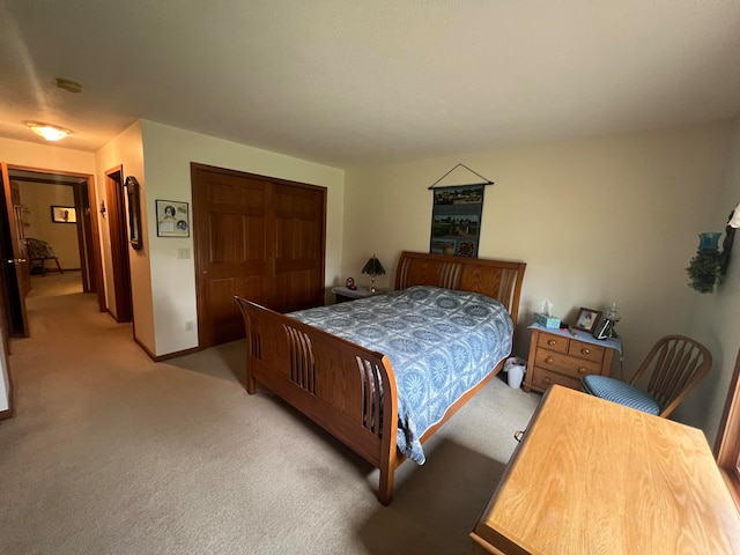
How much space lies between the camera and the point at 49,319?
428 cm

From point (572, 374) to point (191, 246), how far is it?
12.8 ft

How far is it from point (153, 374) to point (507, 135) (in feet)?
13.3

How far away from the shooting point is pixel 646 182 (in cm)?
252

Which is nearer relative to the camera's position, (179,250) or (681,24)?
(681,24)

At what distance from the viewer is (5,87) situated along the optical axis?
212cm

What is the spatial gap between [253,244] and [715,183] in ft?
14.4

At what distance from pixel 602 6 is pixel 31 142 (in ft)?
18.5

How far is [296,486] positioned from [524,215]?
308cm

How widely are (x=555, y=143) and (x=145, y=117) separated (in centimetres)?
383

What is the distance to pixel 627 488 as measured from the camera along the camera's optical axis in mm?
850

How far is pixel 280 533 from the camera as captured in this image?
1.47 meters

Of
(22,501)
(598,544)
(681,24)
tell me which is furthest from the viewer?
(22,501)

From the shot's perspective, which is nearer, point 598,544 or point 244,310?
point 598,544

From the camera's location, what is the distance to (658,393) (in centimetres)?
203

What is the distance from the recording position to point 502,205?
3271 millimetres

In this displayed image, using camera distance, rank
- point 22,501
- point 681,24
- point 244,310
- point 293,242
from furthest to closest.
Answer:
point 293,242 > point 244,310 > point 22,501 > point 681,24

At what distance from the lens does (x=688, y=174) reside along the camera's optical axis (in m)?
2.36

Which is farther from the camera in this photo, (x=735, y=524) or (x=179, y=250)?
(x=179, y=250)

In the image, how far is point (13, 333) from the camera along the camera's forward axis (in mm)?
3742

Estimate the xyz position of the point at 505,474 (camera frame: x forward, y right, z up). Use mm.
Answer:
(874, 393, -570)

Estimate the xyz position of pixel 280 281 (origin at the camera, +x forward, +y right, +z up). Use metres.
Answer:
(4.24, -1.26, -0.06)

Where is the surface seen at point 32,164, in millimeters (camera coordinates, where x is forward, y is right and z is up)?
(3723, -4149, 1388)
